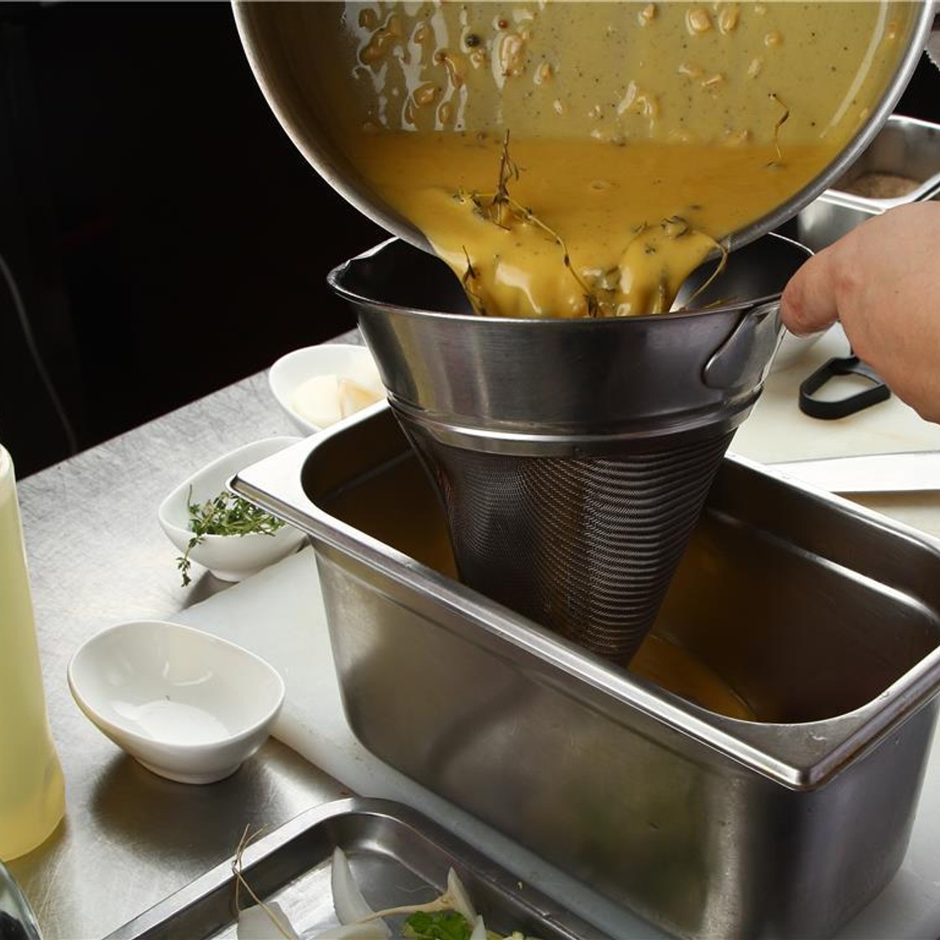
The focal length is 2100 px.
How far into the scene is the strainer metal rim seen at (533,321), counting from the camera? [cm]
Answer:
The strainer metal rim seen at (533,321) sits about 86.0 cm away.
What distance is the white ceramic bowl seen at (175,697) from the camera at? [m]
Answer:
Around 1.019 m.
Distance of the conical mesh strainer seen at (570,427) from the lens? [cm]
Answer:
Looks like 89.5 cm.
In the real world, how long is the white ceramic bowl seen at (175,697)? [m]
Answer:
Around 0.101 m, longest side.
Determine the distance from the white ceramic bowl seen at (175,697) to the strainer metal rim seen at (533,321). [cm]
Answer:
Roughly 29.3 cm.
